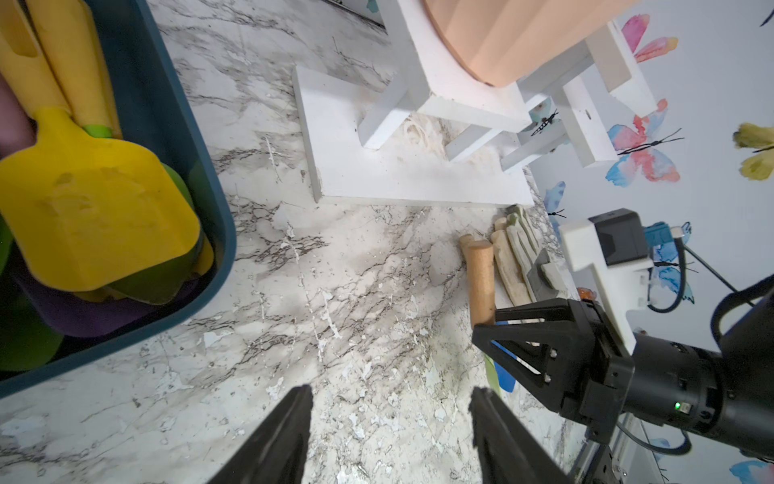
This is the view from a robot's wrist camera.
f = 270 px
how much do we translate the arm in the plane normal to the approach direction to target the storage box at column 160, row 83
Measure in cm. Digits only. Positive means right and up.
(-15.7, +9.8)
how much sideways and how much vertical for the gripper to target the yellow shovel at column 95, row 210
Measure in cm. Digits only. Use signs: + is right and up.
(-17.0, +3.5)
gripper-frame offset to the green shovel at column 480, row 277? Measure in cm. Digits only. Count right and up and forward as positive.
(+7.5, -3.5, +12.8)
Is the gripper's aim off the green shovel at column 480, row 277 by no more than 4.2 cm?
No
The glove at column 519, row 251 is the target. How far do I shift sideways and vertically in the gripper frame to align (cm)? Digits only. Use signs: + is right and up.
(+21.8, -12.7)
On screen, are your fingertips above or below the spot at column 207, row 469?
Above
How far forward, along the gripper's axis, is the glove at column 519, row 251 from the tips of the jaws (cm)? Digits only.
34.6
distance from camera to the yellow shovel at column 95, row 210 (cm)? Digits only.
15.6
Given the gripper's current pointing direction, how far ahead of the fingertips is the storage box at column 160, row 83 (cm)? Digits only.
15.0
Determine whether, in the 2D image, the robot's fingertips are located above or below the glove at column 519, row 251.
Below
